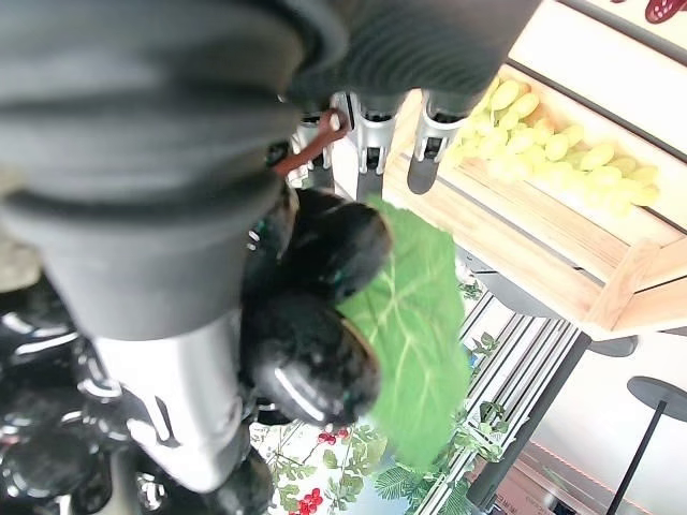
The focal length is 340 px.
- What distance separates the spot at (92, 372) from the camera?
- 88mm.
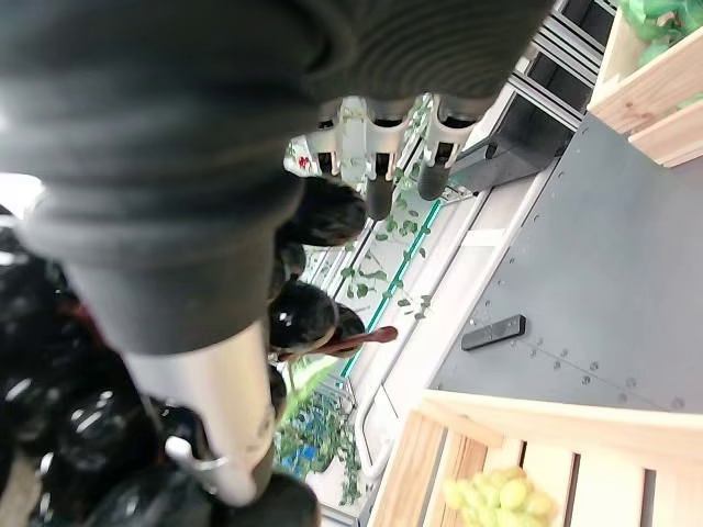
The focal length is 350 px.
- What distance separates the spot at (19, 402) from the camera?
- 80mm.
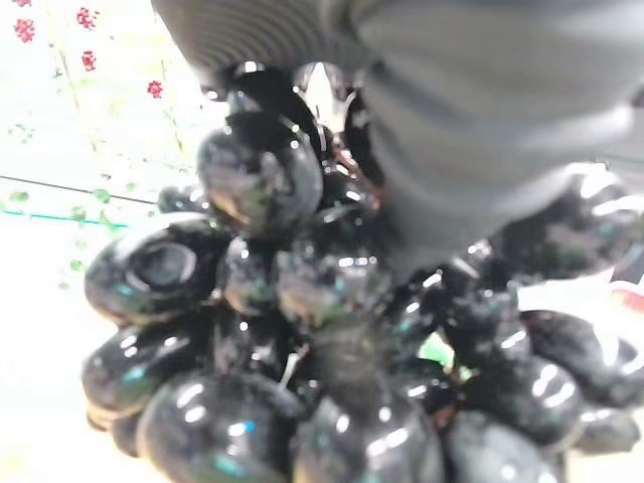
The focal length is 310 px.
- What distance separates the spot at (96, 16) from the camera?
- 566mm.
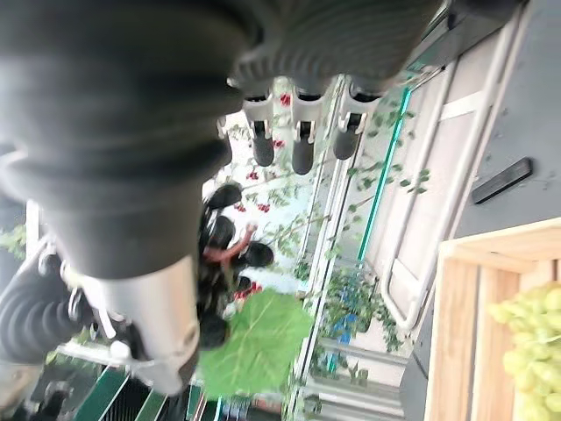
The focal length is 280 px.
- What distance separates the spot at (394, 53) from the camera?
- 76mm.
